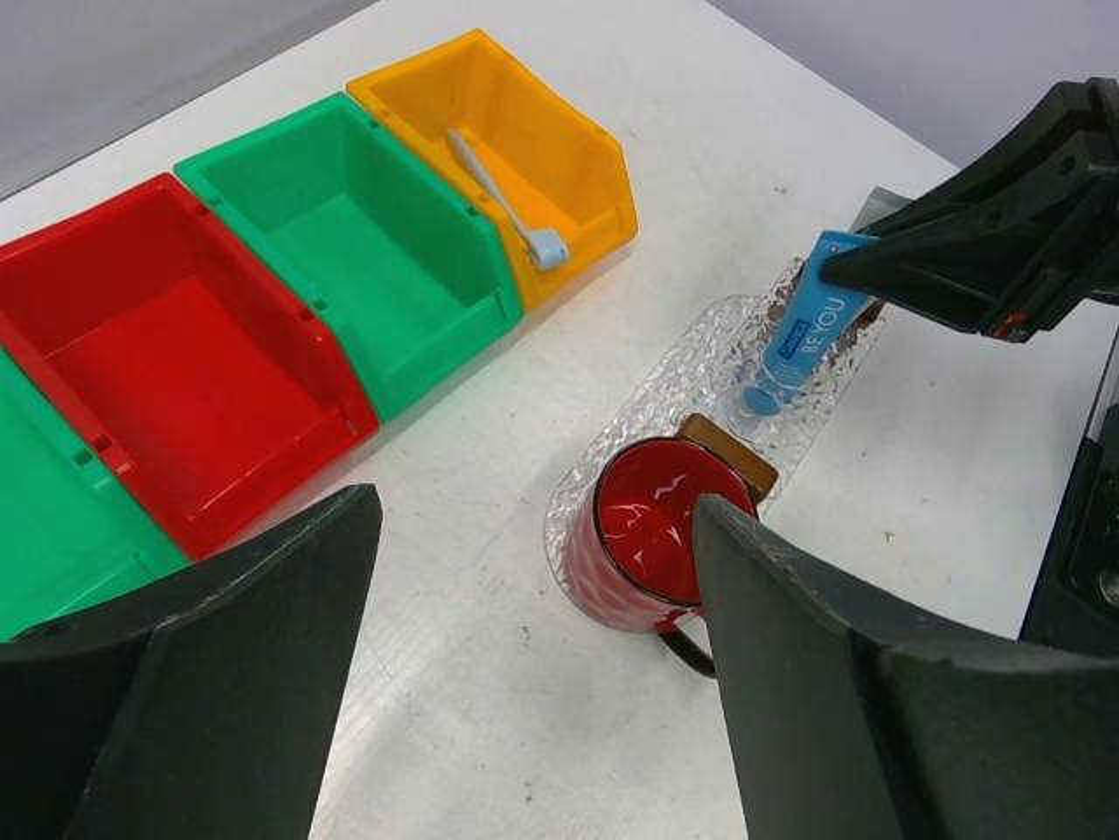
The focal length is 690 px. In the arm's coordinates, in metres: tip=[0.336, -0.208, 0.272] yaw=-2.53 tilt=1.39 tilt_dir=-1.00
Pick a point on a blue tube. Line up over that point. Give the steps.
Blue tube: pixel (822, 310)
Going straight down, the gripper lands at: (449, 682)
Offset right in the picture ≈ 0.177 m
Offset up in the picture ≈ 0.179 m
Picture right, in the arm's axes = (cos(yaw), sin(yaw)) = (cos(-2.53), sin(-2.53)) = (-0.819, -0.574)
Picture up, in the arm's axes = (-sin(yaw), cos(yaw)) = (0.574, -0.819)
Move = offset right * picture right + offset up * picture up = 0.177 * (-0.819, -0.574) + 0.179 * (0.574, -0.819) = (-0.042, -0.248) m
Target = tip + move = (0.336, -0.208) + (-0.042, -0.248) = (0.294, -0.456) m
Distance to move = sqrt((-0.042)^2 + (-0.248)^2) = 0.252 m
Lined up already (within 0.02 m)? 0.252 >= 0.02, so no
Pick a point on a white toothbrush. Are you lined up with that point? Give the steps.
White toothbrush: pixel (549, 252)
Going straight down, the gripper lands at: (449, 682)
Offset right in the picture ≈ 0.036 m
Offset up in the picture ≈ 0.247 m
Picture right, in the arm's axes = (cos(yaw), sin(yaw)) = (cos(-2.53), sin(-2.53)) = (-0.819, -0.574)
Picture up, in the arm's axes = (-sin(yaw), cos(yaw)) = (0.574, -0.819)
Move = offset right * picture right + offset up * picture up = 0.036 * (-0.819, -0.574) + 0.247 * (0.574, -0.819) = (0.112, -0.223) m
Target = tip + move = (0.336, -0.208) + (0.112, -0.223) = (0.448, -0.431) m
Distance to move = sqrt(0.112^2 + (-0.223)^2) = 0.250 m
Lined up (within 0.02 m)? 0.250 >= 0.02, so no
